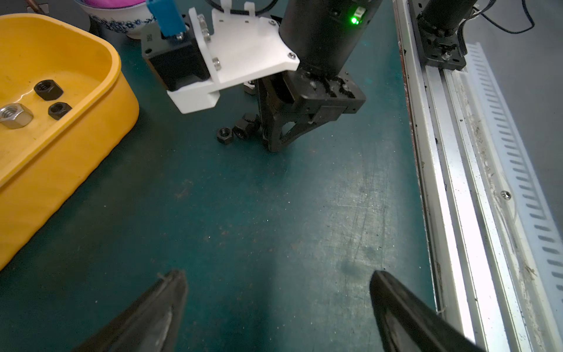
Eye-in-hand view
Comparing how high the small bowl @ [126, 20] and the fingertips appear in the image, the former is higher.
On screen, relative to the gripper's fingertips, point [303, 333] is lower.
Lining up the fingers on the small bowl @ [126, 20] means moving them 19.0 cm to the left and 13.5 cm up.
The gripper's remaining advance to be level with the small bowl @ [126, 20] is 23.6 cm.
